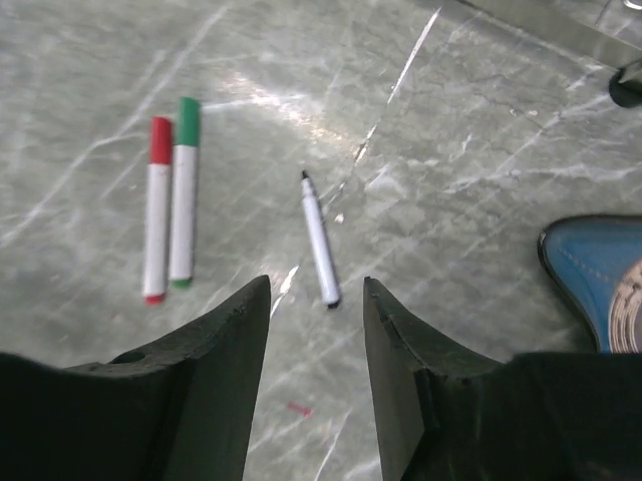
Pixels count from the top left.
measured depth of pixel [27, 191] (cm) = 27.8
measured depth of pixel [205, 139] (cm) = 25.8
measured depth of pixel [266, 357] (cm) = 26.4
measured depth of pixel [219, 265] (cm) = 26.3
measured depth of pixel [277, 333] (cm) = 26.2
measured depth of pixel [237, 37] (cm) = 25.0
